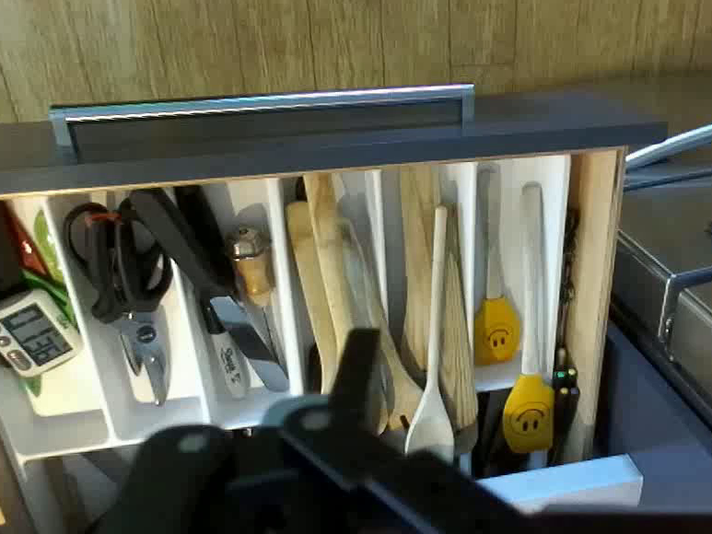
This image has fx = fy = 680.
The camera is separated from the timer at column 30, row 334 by 26.1 inches.
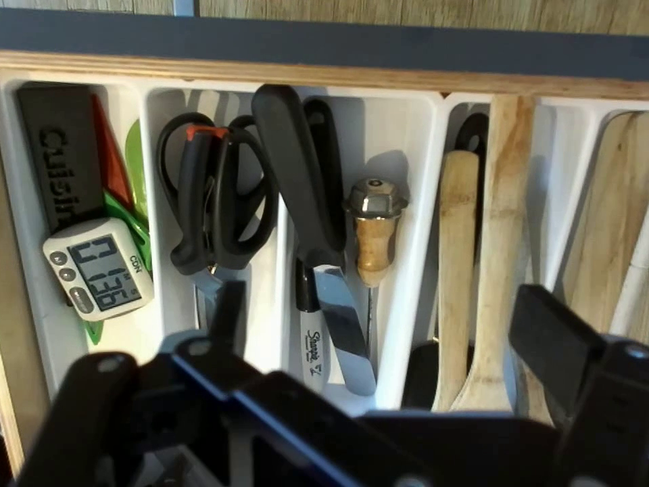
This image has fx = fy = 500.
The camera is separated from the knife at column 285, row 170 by 11.9 inches.
